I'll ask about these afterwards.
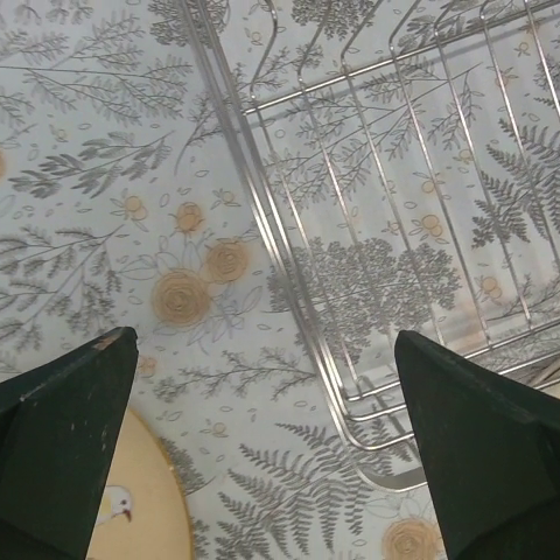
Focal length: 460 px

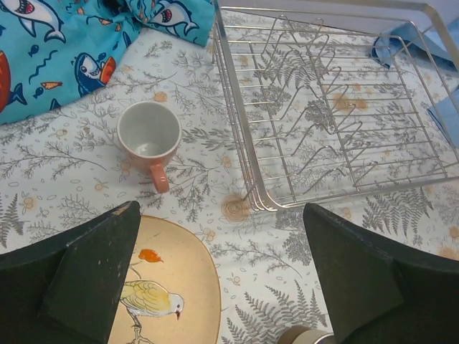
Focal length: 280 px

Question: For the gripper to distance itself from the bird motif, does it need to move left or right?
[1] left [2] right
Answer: 2

